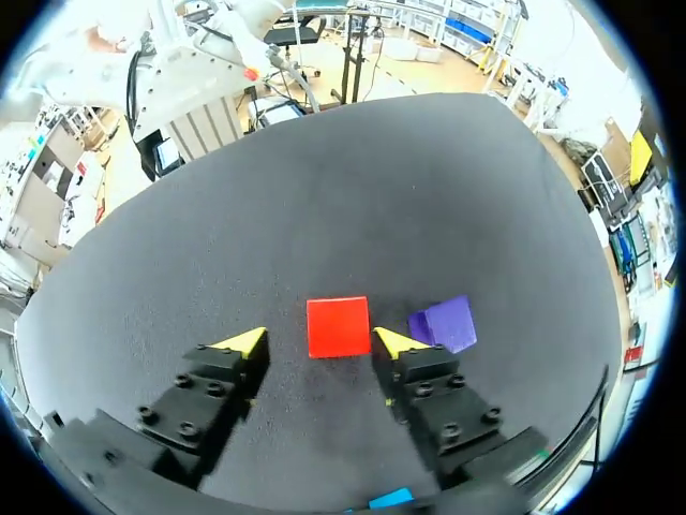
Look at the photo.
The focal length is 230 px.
Input: depth of the red cube at pixel (338, 327)
Output: 10.6 centimeters
Input: Width of the red cube at pixel (338, 327) please.
Output: 3.1 centimeters
Input: Range to the purple cube at pixel (445, 325)?
Output: 10.6 centimeters
Input: I'm wondering how far the purple cube at pixel (445, 325) is from the red cube at pixel (338, 327).
Output: 5.9 centimeters
